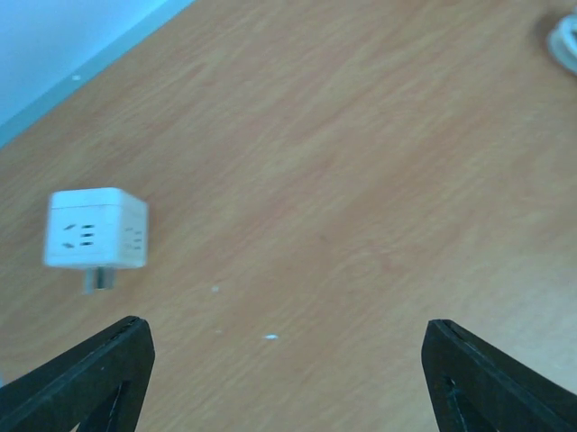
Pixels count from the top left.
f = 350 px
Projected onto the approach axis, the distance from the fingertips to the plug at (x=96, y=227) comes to 153 mm.
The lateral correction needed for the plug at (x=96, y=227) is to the left.
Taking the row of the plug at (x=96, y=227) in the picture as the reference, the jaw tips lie below it.
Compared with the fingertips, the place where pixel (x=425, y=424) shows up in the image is lower.
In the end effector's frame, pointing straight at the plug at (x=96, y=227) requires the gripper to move down.
